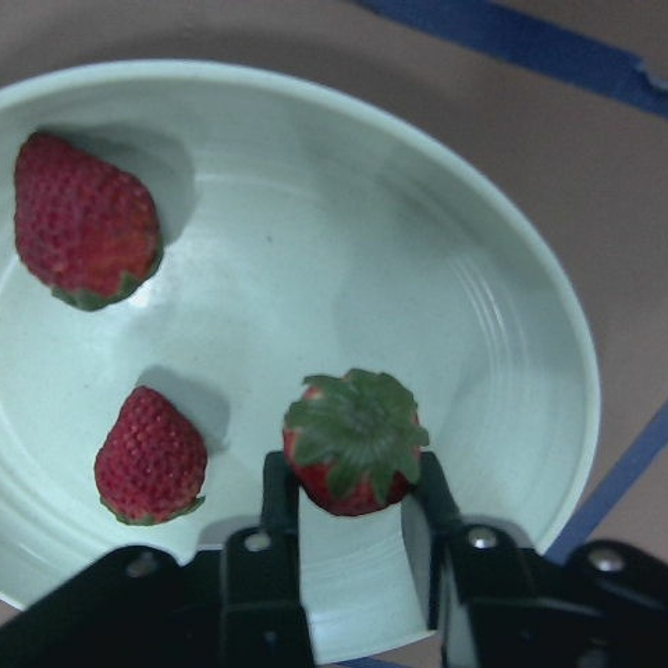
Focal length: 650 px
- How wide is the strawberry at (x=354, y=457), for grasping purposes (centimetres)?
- 3.0 centimetres
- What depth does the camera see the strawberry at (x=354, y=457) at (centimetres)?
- 12.9 centimetres
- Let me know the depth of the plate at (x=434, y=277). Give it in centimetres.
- 15.7 centimetres
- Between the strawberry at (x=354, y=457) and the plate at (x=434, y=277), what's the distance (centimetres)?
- 5.2 centimetres
